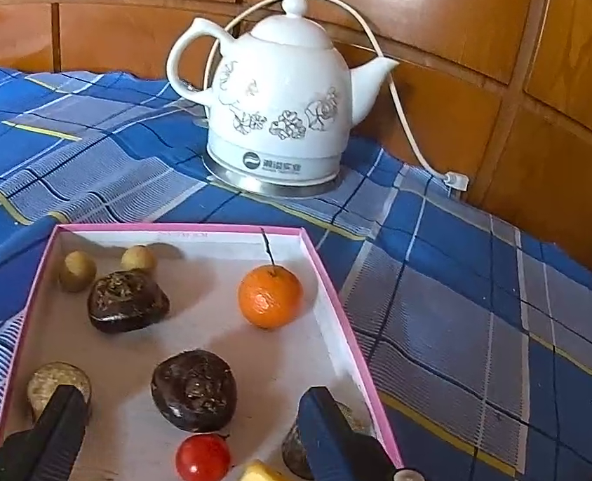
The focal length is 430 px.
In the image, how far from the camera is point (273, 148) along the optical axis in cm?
40.5

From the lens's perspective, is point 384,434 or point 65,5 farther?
point 65,5

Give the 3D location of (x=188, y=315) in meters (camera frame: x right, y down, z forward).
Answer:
(-0.070, 0.049, 0.272)

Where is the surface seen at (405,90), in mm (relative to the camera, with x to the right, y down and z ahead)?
(152, -196, 537)

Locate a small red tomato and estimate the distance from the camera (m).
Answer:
(202, 461), 0.170 m

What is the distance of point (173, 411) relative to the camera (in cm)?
19.2

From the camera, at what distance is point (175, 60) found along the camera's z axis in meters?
0.418

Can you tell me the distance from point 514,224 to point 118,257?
518mm

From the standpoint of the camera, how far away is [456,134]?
54.0 cm

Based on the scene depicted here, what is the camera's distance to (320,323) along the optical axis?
11.26 inches

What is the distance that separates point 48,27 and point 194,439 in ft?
2.669

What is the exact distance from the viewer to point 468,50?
48.1 centimetres

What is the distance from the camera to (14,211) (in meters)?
0.315

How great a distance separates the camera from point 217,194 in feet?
1.338

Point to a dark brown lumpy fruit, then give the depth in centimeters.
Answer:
(194, 389), 19.9 centimeters

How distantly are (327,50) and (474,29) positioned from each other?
22.3 centimetres

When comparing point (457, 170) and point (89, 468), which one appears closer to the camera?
point (89, 468)

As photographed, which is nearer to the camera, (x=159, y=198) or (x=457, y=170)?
(x=159, y=198)

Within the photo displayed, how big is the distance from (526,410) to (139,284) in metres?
0.296

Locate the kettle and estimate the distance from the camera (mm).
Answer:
[277, 106], 384 mm
